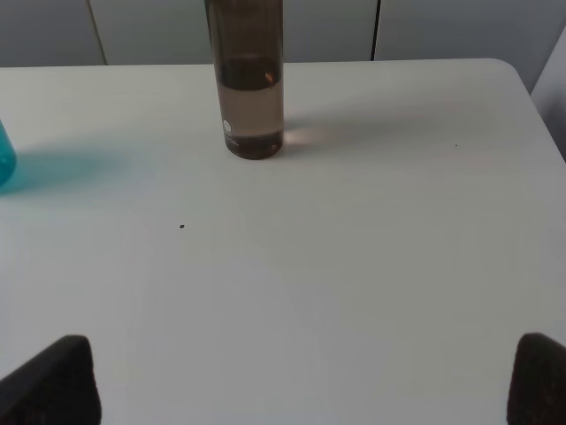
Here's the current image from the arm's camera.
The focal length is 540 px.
Of point 17,16 and point 395,235, which sits deeper in the scene?
point 17,16
How much deeper does point 519,121 sit in the image than point 440,381?
8.1 inches
If I drew a straight line from the bottle near 252,88 to point 395,235, how long would it be?
7.4 inches
How far into the scene is the bottle near 252,88, counting from the camera?
19.5 inches
Please estimate how far point 17,16 lies from point 195,270.
21.9 inches
From the camera's point of view, is point 195,270 more than 7 inches away? (yes/no)
yes
Give me the depth of point 416,325.
16.9 inches
